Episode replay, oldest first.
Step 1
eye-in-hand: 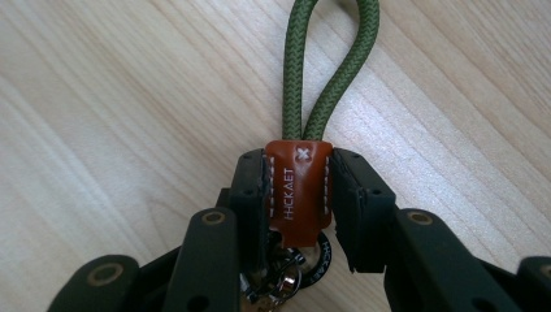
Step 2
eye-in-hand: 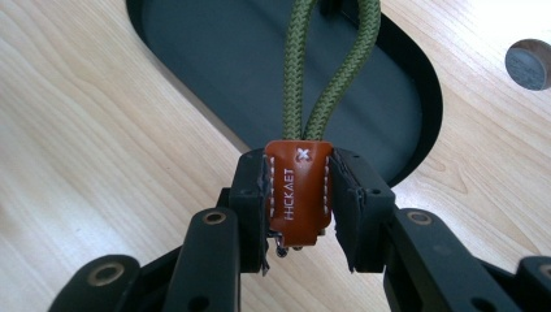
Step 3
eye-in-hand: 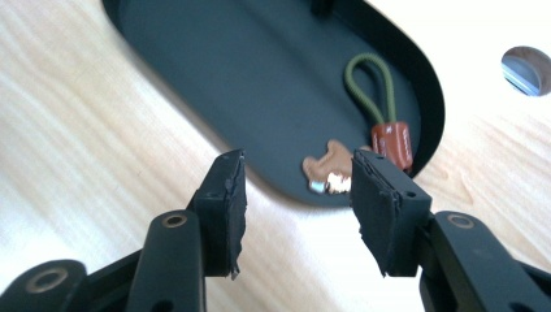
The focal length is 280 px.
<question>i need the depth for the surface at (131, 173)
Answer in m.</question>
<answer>I'd say 0.210 m.</answer>
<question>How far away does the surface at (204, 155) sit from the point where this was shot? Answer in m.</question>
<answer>Roughly 0.216 m.</answer>
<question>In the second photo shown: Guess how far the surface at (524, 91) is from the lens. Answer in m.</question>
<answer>Roughly 0.246 m.</answer>
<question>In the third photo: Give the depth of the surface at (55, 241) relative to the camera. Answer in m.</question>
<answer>That's 0.197 m.</answer>
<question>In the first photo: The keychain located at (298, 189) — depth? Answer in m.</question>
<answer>Depth: 0.087 m.</answer>
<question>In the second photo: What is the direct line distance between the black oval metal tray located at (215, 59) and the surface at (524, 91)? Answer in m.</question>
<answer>It's about 0.276 m.</answer>
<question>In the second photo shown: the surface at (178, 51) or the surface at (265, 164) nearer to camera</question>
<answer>It looks like the surface at (265, 164) is nearer.</answer>
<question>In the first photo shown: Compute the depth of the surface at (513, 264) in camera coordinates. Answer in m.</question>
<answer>The camera is 0.111 m from the surface at (513, 264).</answer>
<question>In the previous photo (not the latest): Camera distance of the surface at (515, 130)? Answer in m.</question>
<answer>It's 0.241 m away.</answer>
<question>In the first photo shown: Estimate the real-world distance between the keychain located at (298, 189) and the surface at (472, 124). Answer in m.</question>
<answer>They're about 0.078 m apart.</answer>
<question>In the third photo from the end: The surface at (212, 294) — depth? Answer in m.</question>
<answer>I'd say 0.049 m.</answer>
